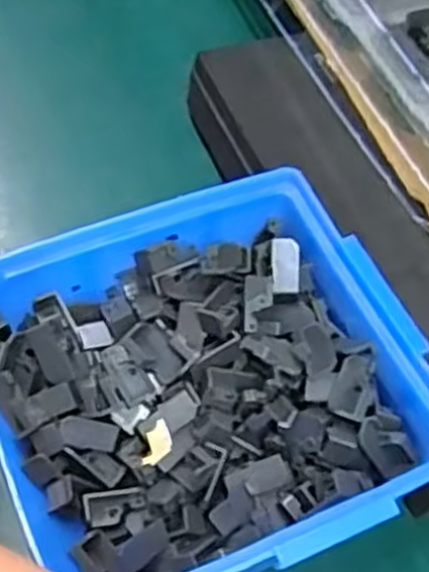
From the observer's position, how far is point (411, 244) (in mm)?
317

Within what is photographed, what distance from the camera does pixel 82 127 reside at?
39.1cm

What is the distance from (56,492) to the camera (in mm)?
242

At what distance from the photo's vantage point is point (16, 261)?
258mm

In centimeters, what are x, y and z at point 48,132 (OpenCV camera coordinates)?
(-8.1, -7.4, 38.3)

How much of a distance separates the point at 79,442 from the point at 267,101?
179mm

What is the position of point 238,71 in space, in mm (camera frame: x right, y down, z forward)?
(10, -96, 360)

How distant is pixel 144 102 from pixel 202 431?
0.651ft

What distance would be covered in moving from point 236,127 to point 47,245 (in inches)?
4.54

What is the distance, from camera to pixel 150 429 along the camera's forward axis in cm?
26.1

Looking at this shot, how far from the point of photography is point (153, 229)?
274mm

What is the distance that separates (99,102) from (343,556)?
0.249 metres

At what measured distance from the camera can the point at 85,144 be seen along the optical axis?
15.13 inches

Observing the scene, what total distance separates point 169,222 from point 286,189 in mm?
45

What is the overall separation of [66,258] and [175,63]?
0.186 metres

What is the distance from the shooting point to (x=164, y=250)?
27.5cm

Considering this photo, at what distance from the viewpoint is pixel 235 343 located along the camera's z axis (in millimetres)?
269

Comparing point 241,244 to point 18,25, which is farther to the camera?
point 18,25

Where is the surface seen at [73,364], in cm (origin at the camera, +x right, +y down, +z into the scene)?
(-4.8, 2.7, 26.1)
